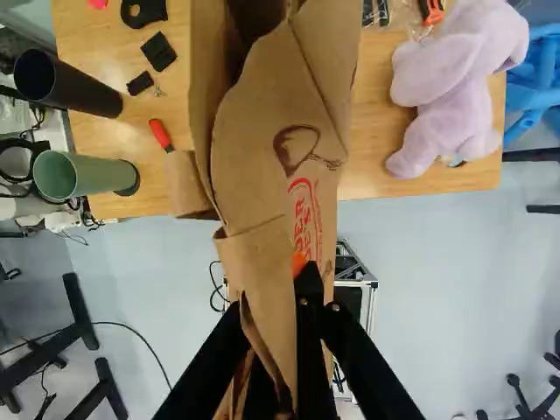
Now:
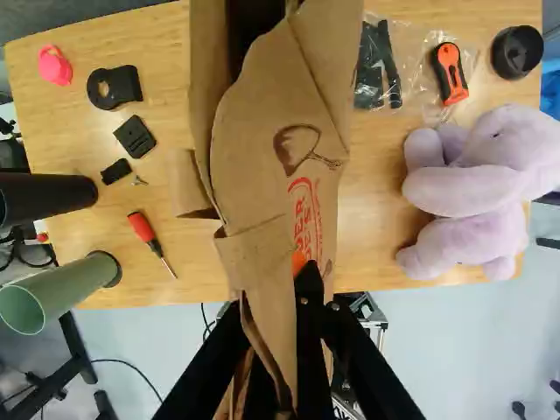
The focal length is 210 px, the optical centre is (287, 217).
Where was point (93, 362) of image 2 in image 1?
[95, 325]
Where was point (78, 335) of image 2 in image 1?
[82, 300]
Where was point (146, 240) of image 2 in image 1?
[163, 145]
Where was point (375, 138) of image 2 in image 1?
[367, 53]
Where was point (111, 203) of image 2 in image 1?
[134, 114]
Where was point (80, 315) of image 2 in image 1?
[85, 279]
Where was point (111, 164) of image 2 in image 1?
[136, 76]
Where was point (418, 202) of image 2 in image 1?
[403, 96]
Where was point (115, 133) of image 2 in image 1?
[141, 48]
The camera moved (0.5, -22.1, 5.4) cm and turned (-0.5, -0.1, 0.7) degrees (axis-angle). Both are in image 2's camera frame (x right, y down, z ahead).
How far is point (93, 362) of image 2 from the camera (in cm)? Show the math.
Same point in image 1: (95, 325)
Lens distortion: too large to triangulate
Depth by eye ≈ 140.8 cm
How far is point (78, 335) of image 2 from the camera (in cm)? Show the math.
Same point in image 1: (82, 300)
Lens distortion: too large to triangulate
Depth by eye ≈ 136.6 cm
